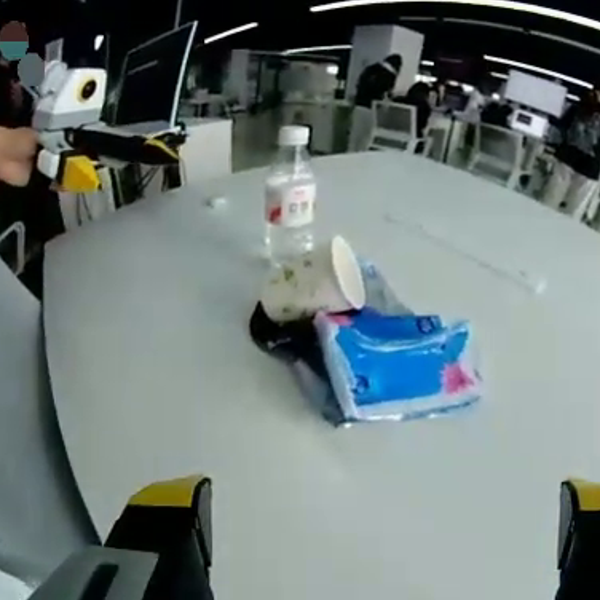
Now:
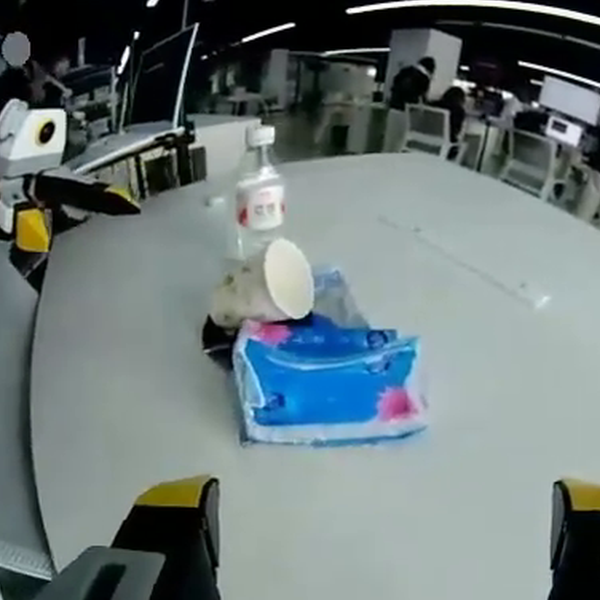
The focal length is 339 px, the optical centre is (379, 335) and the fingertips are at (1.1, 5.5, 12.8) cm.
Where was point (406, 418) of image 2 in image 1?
[464, 390]
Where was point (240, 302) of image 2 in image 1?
[301, 295]
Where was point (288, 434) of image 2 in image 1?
[378, 411]
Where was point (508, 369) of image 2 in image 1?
[528, 346]
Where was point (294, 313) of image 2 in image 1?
[357, 304]
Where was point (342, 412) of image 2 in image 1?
[416, 388]
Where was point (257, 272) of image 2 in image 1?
[321, 266]
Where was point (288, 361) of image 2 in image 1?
[372, 345]
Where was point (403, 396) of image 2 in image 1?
[458, 372]
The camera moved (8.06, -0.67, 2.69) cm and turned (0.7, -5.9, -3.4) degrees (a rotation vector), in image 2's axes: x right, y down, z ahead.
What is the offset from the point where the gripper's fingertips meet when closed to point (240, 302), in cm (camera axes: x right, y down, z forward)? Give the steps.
Match in image 1: (301, 295)
Lens distortion: too large to triangulate
Estimated depth ≈ 26.1 cm
Right of the camera ≈ -11.5 cm
Down from the camera ≈ -2.8 cm
From the fingertips = (right, down, depth) - fingertips = (-11.5, -2.8, 26.1) - (1.1, 5.5, 12.8) = (-12.6, -8.3, 13.3) cm
Between the fingers? no
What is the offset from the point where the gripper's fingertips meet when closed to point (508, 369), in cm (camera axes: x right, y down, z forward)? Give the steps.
Match in image 1: (528, 346)
Lens distortion: too large to triangulate
Estimated depth ≈ 32.2 cm
Right of the camera ≈ 13.0 cm
Down from the camera ≈ 3.4 cm
From the fingertips = (right, down, depth) - fingertips = (13.0, 3.4, 32.2) - (1.1, 5.5, 12.8) = (11.9, -2.1, 19.4) cm
Between the fingers? no
